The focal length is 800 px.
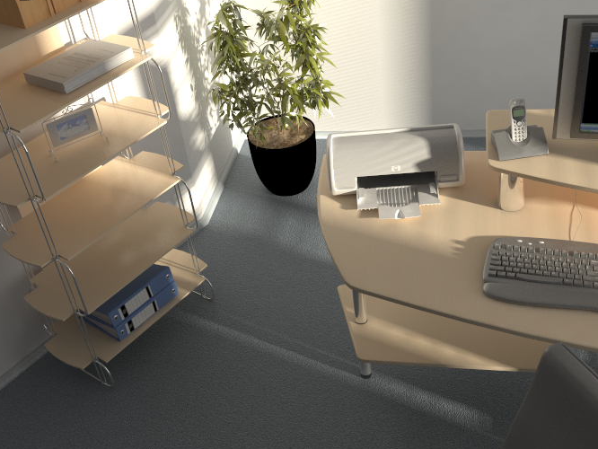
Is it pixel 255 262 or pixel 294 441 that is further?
pixel 255 262

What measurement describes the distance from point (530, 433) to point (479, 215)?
0.95m

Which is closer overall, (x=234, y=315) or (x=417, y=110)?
(x=234, y=315)

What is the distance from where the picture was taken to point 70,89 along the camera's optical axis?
2537mm

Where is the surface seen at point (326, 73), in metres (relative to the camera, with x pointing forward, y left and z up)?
(4.13, -0.14, 0.78)

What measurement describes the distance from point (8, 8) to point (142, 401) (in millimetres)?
1464

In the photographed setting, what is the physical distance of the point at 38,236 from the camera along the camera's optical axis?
9.17 ft

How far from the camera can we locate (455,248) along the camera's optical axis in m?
2.33

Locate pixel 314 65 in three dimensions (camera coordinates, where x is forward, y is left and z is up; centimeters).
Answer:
(358, -7, 71)

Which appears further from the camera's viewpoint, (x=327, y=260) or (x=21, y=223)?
(x=327, y=260)

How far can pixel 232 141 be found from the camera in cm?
430

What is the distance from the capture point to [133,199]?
291 centimetres

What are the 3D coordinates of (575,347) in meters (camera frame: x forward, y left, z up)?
(1.99, -0.69, -0.31)

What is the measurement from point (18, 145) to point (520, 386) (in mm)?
1994

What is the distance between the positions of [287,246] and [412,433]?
1.18 metres

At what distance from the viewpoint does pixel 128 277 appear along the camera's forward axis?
295 centimetres

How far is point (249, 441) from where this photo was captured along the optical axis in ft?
9.06

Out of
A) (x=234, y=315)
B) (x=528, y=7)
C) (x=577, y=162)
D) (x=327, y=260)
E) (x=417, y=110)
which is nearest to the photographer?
(x=577, y=162)

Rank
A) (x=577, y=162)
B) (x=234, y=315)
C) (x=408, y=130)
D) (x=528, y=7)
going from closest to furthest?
(x=577, y=162) → (x=408, y=130) → (x=234, y=315) → (x=528, y=7)

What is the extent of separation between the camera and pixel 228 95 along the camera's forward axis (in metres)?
3.70

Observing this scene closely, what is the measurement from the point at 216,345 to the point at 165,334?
0.77 feet

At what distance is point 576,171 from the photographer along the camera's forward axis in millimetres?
2293

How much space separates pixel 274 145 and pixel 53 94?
1.39 m
